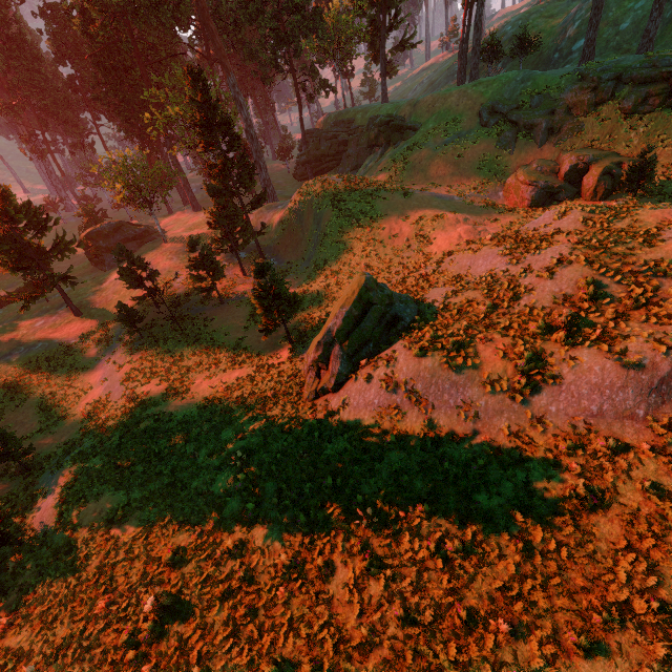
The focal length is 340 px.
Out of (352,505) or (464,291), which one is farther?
(464,291)

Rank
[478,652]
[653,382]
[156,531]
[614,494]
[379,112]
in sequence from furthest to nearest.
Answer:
[379,112] → [156,531] → [653,382] → [614,494] → [478,652]

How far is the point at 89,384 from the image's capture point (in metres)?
25.8

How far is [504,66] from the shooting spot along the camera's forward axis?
149 ft

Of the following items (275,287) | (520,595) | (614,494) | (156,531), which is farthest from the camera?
(275,287)

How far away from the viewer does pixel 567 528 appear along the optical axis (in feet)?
24.9

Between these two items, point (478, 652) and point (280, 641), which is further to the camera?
point (280, 641)

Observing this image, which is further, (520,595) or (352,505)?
(352,505)

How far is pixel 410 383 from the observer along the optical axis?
1202 centimetres

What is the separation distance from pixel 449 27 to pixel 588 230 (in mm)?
83202

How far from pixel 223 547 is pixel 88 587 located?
5.00 meters

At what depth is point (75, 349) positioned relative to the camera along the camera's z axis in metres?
30.0

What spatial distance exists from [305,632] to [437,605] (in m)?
3.24

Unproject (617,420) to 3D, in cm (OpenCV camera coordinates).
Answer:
(734, 220, 874)

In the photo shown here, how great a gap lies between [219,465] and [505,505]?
417 inches

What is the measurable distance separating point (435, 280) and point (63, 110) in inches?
2835

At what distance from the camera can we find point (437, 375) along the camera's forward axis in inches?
455

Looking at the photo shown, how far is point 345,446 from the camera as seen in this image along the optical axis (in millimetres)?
11945

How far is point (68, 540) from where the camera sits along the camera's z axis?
1330 centimetres

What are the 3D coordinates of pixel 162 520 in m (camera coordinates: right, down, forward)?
(-6.52, 6.91, 12.60)

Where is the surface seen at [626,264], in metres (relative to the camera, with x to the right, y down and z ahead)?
(9.73, -2.41, 11.27)

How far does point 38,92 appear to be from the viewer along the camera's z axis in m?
53.6

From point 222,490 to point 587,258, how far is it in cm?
1592
